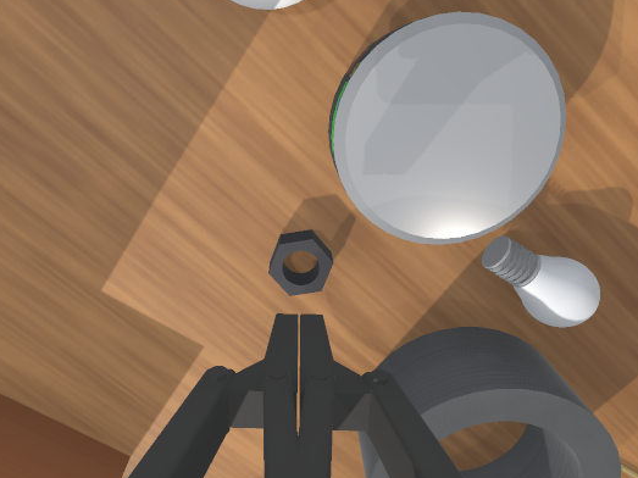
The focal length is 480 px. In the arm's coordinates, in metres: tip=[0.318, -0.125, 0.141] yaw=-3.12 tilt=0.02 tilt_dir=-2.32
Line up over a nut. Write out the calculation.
Nut: at (305, 278)
Going straight down, the gripper lands at: (297, 248)
Error right in the image ≈ 0.004 m
Error up in the image ≈ -0.012 m
Image right, in the arm's axes = (cos(yaw), sin(yaw)) = (cos(-3.12), sin(-3.12)) = (-1.000, -0.022)
Image up, in the arm's axes = (-sin(yaw), cos(yaw)) = (0.022, -1.000)
Move = error right × image right + error up × image up = 0.004 × (-1.000, -0.022) + (-0.012) × (0.022, -1.000) = (-0.004, 0.012) m
New position = tip + move = (0.318, -0.125) + (-0.004, 0.012) = (0.314, -0.113) m
Length of the move = √((-0.004)² + 0.012²) = 0.013 m
Lined up before moving (within 0.02 m)? 0.013 < 0.02, so yes
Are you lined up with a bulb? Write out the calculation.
Bulb: at (545, 282)
Going straight down, the gripper lands at: (297, 248)
Error right in the image ≈ 0.104 m
Error up in the image ≈ -0.004 m
Image right, in the arm's axes = (cos(yaw), sin(yaw)) = (cos(-3.12), sin(-3.12)) = (-1.000, -0.022)
Image up, in the arm's axes = (-sin(yaw), cos(yaw)) = (0.022, -1.000)
Move = error right × image right + error up × image up = 0.104 × (-1.000, -0.022) + (-0.004) × (0.022, -1.000) = (-0.104, 0.002) m
New position = tip + move = (0.318, -0.125) + (-0.104, 0.002) = (0.214, -0.123) m
Length of the move = √((-0.104)² + 0.002²) = 0.104 m
Lined up (within 0.02 m)? 0.104 ≥ 0.02, so no
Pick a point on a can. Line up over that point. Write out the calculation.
Can: at (447, 127)
Going straight down, the gripper lands at: (297, 248)
Error right in the image ≈ 0.052 m
Error up in the image ≈ 0.061 m
Image right, in the arm's axes = (cos(yaw), sin(yaw)) = (cos(-3.12), sin(-3.12)) = (-1.000, -0.022)
Image up, in the arm's axes = (-sin(yaw), cos(yaw)) = (0.022, -1.000)
Move = error right × image right + error up × image up = 0.052 × (-1.000, -0.022) + 0.061 × (0.022, -1.000) = (-0.051, -0.062) m
New position = tip + move = (0.318, -0.125) + (-0.051, -0.062) = (0.267, -0.187) m
Length of the move = √((-0.051)² + (-0.062)²) = 0.080 m
Lined up before moving (within 0.02 m)? 0.080 ≥ 0.02, so no
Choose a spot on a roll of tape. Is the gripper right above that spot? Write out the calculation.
Roll of tape: at (506, 389)
Going straight down, the gripper lands at: (297, 248)
Error right in the image ≈ 0.084 m
Error up in the image ≈ -0.041 m
Image right, in the arm's axes = (cos(yaw), sin(yaw)) = (cos(-3.12), sin(-3.12)) = (-1.000, -0.022)
Image up, in the arm's axes = (-sin(yaw), cos(yaw)) = (0.022, -1.000)
Move = error right × image right + error up × image up = 0.084 × (-1.000, -0.022) + (-0.041) × (0.022, -1.000) = (-0.085, 0.039) m
New position = tip + move = (0.318, -0.125) + (-0.085, 0.039) = (0.233, -0.086) m
Length of the move = √((-0.085)² + 0.039²) = 0.094 m
Lined up (within 0.02 m)? 0.094 ≥ 0.02, so no
